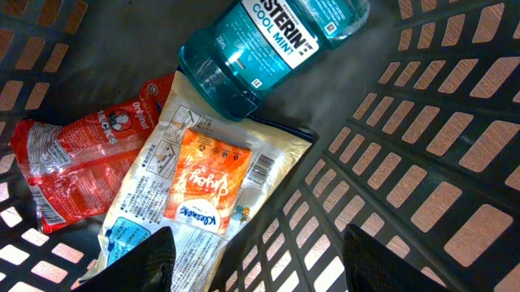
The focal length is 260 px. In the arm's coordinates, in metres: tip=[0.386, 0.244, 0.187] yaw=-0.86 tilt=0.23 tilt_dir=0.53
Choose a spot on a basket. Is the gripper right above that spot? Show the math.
Basket: at (405, 98)
Spot straight below the gripper: (253, 151)
Offset right in the image: about 0.107 m
Offset up in the image: about 0.046 m
Image right, in the arm's axes = (cos(yaw), sin(yaw)) = (cos(-0.86), sin(-0.86)) = (0.652, -0.758)
Image up, in the arm's axes = (-sin(yaw), cos(yaw)) = (0.758, 0.652)
Move = offset right * image right + offset up * image up = 0.107 * (0.652, -0.758) + 0.046 * (0.758, 0.652) = (0.105, -0.051) m
Goal = tip + move = (0.386, 0.244) + (0.105, -0.051) = (0.491, 0.193) m
Distance to move = sqrt(0.105^2 + (-0.051)^2) = 0.117 m
Lined up (within 0.02 m)? 0.117 >= 0.02, so no
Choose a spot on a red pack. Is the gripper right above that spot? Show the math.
Red pack: at (76, 156)
Spot straight below the gripper: (253, 151)
Offset right in the image: about -0.144 m
Offset up in the image: about -0.003 m
Image right, in the arm's axes = (cos(yaw), sin(yaw)) = (cos(-0.86), sin(-0.86)) = (0.652, -0.758)
Image up, in the arm's axes = (-sin(yaw), cos(yaw)) = (0.758, 0.652)
Move = offset right * image right + offset up * image up = -0.144 * (0.652, -0.758) + (-0.003) * (0.758, 0.652) = (-0.096, 0.107) m
Goal = tip + move = (0.386, 0.244) + (-0.096, 0.107) = (0.290, 0.351) m
Distance to move = sqrt((-0.096)^2 + 0.107^2) = 0.144 m
Lined up (within 0.02 m)? 0.144 >= 0.02, so no
